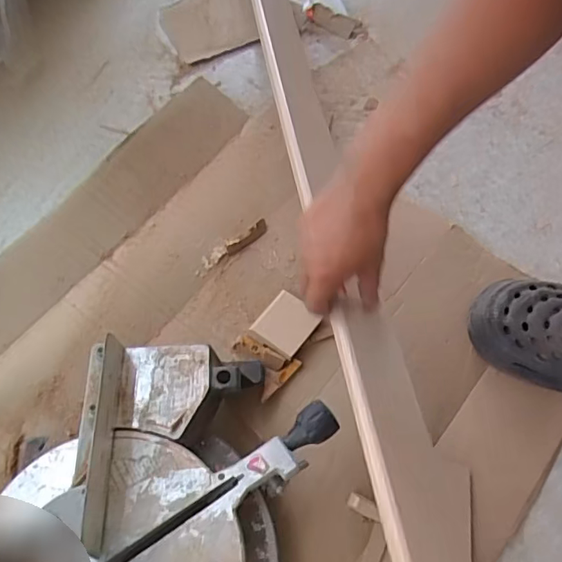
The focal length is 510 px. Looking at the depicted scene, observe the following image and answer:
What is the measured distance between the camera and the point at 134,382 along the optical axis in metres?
0.537

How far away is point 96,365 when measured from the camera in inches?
20.77

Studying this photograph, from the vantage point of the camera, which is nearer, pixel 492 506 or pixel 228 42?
pixel 492 506

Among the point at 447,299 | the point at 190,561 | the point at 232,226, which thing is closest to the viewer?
the point at 190,561

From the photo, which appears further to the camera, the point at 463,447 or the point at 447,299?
the point at 447,299

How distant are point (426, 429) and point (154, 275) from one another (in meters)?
0.392

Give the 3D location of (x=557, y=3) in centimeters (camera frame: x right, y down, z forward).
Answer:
(19.4, -19.3, 37.2)

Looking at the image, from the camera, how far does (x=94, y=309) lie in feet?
2.124

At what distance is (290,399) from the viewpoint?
23.33 inches

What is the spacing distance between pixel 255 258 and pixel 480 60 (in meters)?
0.373

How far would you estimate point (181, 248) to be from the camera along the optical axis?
27.54 inches

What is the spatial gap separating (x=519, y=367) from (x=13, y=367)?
23.84 inches

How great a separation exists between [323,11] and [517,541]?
832 mm

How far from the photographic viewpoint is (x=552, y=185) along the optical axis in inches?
28.63

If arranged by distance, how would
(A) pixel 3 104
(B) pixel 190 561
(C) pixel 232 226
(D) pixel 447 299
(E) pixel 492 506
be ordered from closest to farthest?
(B) pixel 190 561 < (E) pixel 492 506 < (D) pixel 447 299 < (C) pixel 232 226 < (A) pixel 3 104

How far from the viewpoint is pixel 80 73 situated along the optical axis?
2.853 feet

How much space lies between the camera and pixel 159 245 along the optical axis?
27.58 inches

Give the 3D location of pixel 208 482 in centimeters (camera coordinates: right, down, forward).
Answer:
(-7.0, 19.5, 47.8)

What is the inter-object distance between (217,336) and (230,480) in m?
0.204

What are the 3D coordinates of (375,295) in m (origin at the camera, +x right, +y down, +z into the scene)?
(0.096, 0.016, 0.517)

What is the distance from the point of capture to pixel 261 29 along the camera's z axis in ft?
2.862

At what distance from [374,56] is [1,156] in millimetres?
609
